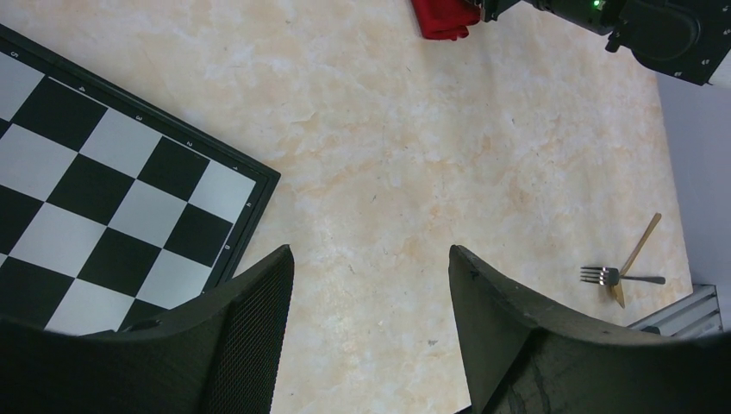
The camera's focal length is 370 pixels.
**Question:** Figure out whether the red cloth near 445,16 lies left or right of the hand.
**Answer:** right

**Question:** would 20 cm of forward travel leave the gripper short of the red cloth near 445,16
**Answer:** yes

